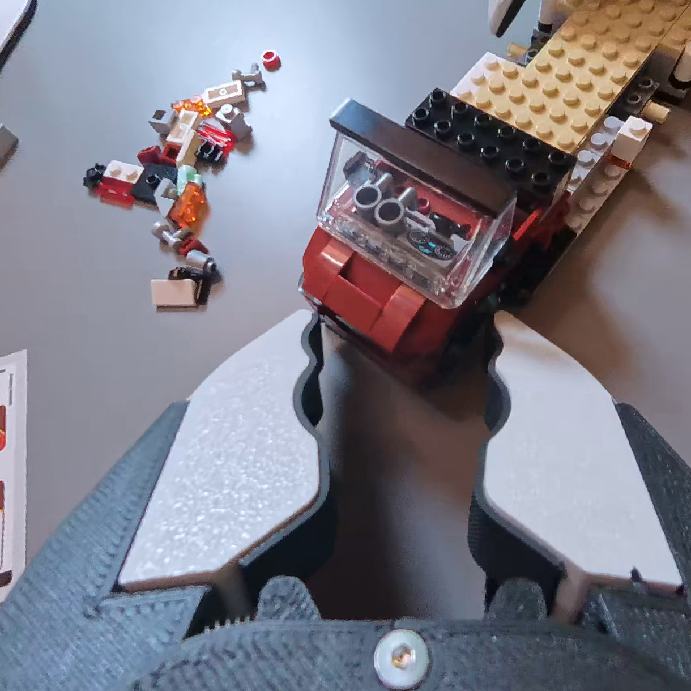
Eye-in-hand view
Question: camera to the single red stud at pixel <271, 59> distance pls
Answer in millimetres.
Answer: 205 millimetres.

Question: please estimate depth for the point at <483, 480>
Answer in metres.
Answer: 0.073 metres.

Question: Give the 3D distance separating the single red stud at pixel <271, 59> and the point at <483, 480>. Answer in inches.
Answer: 8.0 inches.

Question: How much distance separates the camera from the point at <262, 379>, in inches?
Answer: 4.0 inches.

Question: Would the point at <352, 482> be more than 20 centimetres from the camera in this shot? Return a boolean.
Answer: False

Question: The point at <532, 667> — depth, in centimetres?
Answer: 4.7 centimetres.

